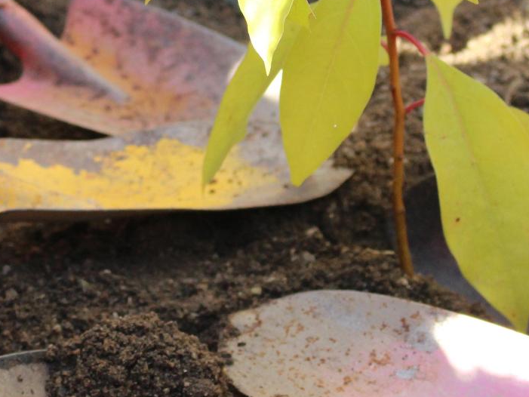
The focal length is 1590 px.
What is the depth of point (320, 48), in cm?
54.3
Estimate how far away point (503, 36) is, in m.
0.790
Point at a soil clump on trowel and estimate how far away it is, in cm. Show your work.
Pixel: (133, 379)
Opposite edges: (48, 382), (225, 376)
Size in the image = sqrt((225 - 48)^2 + (382 - 376)^2) = 177 px
True size: about 6.5 cm
Distance from the camera = focal length * true size / size in the image = 1590 * 6.5 / 177 = 58.4 cm
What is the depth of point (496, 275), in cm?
57.4
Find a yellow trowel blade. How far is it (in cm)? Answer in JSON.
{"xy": [124, 173], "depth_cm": 68.6}
